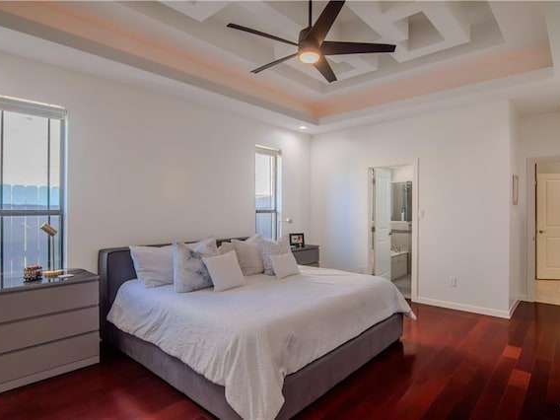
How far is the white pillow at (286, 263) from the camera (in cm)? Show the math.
Opposite edges: (272, 267), (296, 261)
Actual size ≈ 26.6 cm
Size in the image = √((296 − 272)² + (267 − 261)²) = 25 px
Focal length ≈ 330 px
Depth = focal length × actual size ÷ size in the image = 330 × 26.6 ÷ 25 = 351.1 cm
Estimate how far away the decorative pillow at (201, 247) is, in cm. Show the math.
Opposite edges: (190, 249), (216, 244)
Actual size ≈ 26.4 cm
Size in the image = √((216 − 190)² + (249 − 244)²) = 26 px
Depth = focal length × actual size ÷ size in the image = 330 × 26.4 ÷ 26 = 335.1 cm
